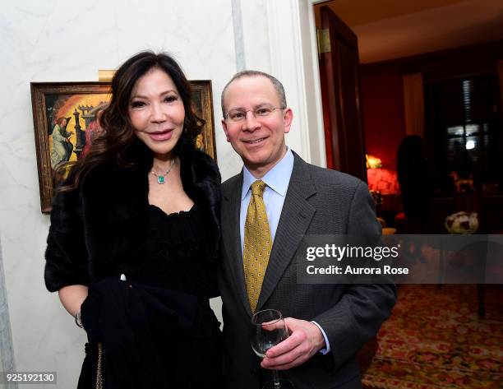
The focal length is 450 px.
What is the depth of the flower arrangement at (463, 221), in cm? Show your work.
Opposite edges: (444, 222), (479, 222)
Physical size ≈ 39.2 cm
Size in the image = 479 − 444 = 35 px
Depth = focal length × physical size ÷ size in the image = 450 × 39.2 ÷ 35 = 504.0 cm
